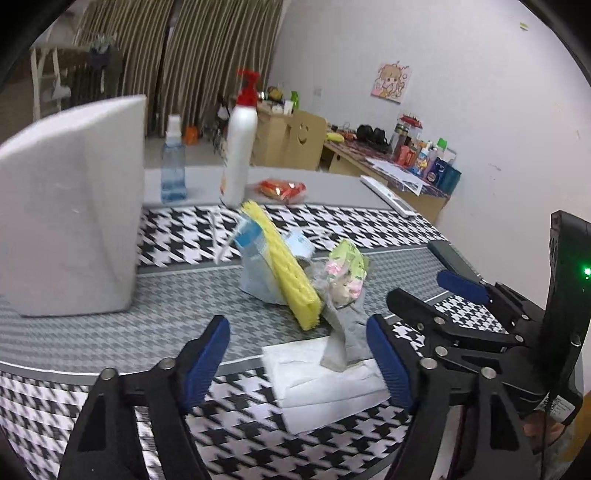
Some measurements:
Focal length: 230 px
Do you see a white folded cloth anywhere? (Y/N)
Answer:
Y
How far from the camera would you say the green-pink packet is, in centimetres? No need to be exact. Reply in plain English.
Answer:
22 centimetres, roughly.
How far back from the lens is point (213, 142), in centimetres? No need to be exact. Reply in plain English.
Answer:
The camera is 270 centimetres from point (213, 142).
Range to point (206, 145), in centimetres? No need to be exact. Reply in plain English.
Answer:
271 centimetres from the camera.
